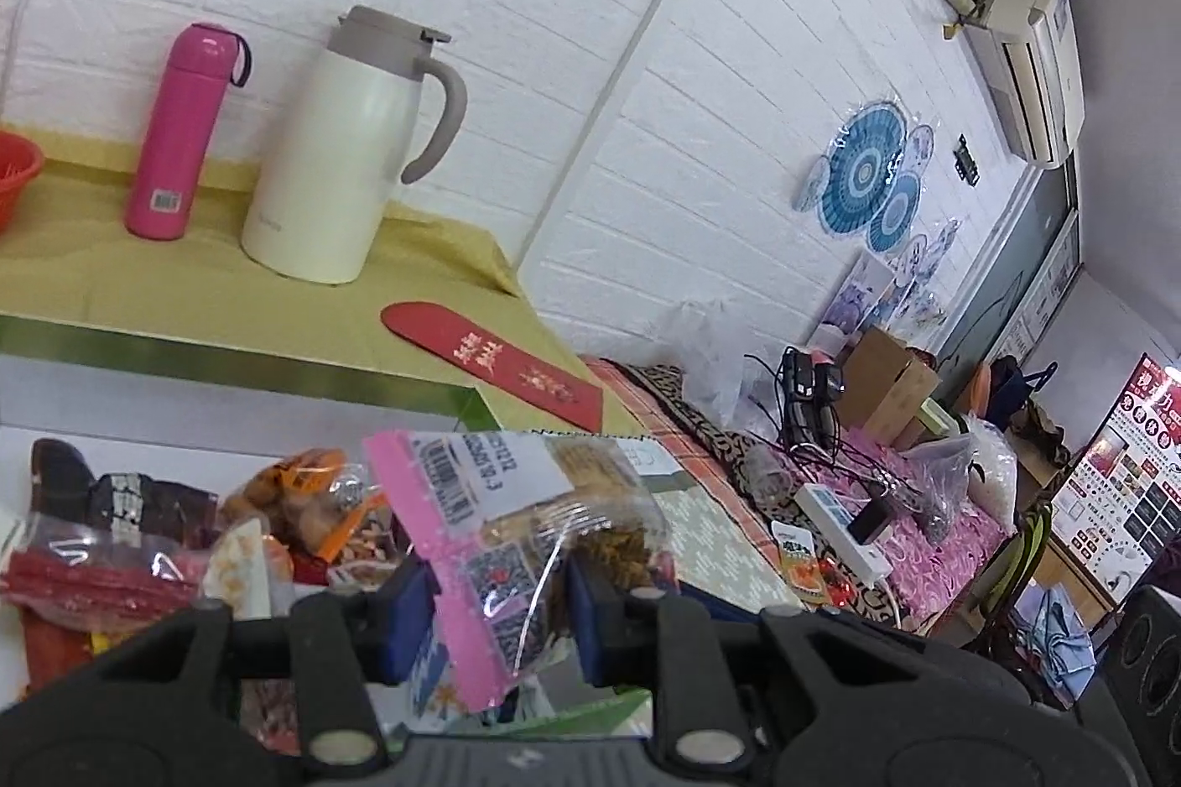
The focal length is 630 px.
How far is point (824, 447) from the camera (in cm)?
114.0
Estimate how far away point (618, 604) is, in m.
0.10
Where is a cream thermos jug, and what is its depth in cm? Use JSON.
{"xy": [330, 175], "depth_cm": 50.6}
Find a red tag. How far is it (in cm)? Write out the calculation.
Position in the image: (433, 326)
Edge pixels: (389, 305), (601, 414)
Span in the image = √((601 - 389)² + (414 - 305)²) = 238 px
True span ≈ 22.8 cm
Depth = focal length · true span / span in the image = 630 · 22.8 / 238 = 60.4 cm
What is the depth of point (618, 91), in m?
0.71
